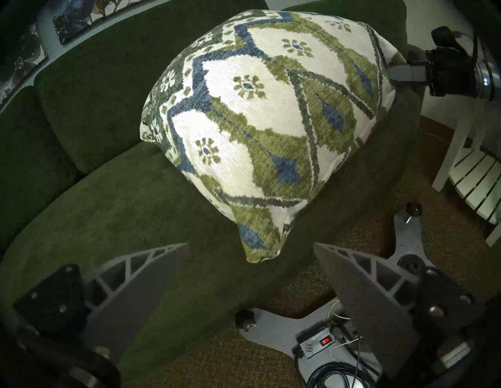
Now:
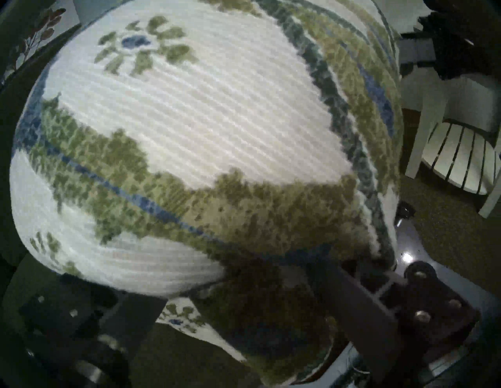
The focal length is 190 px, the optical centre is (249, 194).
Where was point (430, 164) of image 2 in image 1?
[454, 182]
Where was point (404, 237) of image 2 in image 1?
[408, 233]
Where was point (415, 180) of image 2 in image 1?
[439, 193]
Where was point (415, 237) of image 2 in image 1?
[418, 236]
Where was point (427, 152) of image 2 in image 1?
[456, 172]
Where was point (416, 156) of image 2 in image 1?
[444, 172]
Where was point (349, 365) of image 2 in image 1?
[330, 313]
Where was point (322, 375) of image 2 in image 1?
[306, 316]
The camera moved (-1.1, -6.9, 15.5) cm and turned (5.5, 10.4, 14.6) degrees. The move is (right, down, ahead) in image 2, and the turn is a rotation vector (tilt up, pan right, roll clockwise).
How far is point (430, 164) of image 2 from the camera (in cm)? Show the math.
In image 1: (454, 182)
Lens distortion: too large to triangulate
Depth by eye ~ 65.7 cm
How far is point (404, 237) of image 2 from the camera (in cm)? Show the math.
In image 1: (408, 233)
Lens distortion: too large to triangulate
Depth by eye ~ 54.0 cm
